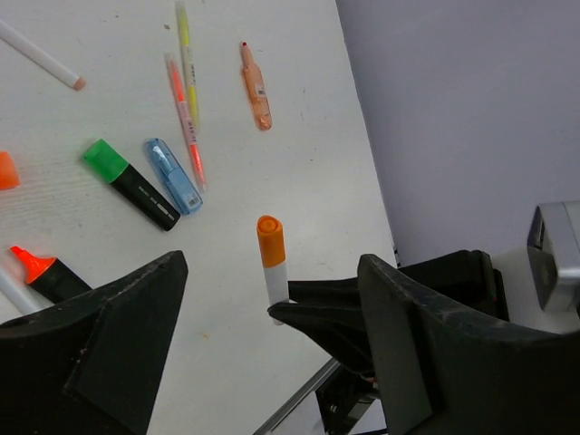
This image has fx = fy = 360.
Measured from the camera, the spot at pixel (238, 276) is 432 millimeters away.
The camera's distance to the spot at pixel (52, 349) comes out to 66 millimeters.
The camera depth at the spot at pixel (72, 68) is 317 millimeters.
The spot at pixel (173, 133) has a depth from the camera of 386 millimeters.
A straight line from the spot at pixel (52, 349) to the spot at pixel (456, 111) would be 705 millimeters long.
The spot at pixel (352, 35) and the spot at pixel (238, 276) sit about 553 millimeters from each other.
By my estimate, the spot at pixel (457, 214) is 687 millimeters from the camera.
